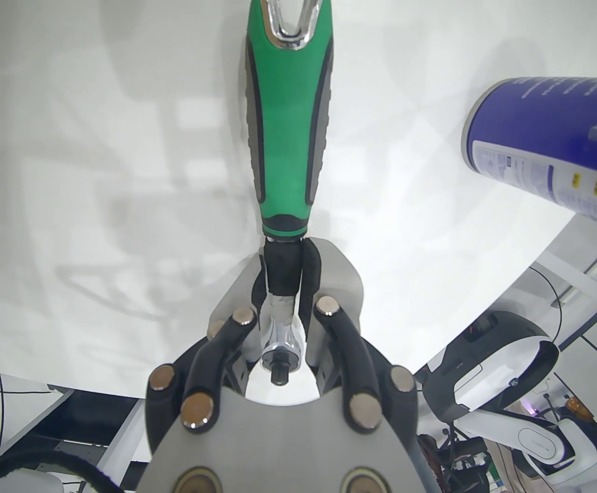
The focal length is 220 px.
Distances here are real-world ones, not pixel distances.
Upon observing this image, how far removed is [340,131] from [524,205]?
0.422 ft

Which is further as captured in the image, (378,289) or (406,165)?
(378,289)

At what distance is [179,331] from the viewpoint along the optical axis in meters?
0.16

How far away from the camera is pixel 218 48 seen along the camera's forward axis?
0.265ft

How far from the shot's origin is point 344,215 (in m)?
0.12

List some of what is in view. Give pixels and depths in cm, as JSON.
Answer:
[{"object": "ratchet wrench", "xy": [287, 139], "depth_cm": 7.1}]

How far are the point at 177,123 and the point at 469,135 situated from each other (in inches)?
5.32

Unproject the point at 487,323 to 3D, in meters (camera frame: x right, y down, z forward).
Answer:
(0.989, 0.413, 1.061)

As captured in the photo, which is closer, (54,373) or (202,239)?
(202,239)

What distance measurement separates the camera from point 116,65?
0.263ft

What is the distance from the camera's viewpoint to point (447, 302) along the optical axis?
16.9cm

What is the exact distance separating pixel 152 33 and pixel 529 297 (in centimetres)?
182.7

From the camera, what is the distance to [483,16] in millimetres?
78

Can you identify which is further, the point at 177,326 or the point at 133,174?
the point at 177,326

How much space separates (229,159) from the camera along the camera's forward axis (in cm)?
10.3

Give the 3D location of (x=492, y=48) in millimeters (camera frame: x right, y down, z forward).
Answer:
(88, -83, 85)

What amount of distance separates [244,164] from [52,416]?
745mm

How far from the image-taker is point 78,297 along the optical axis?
0.450ft
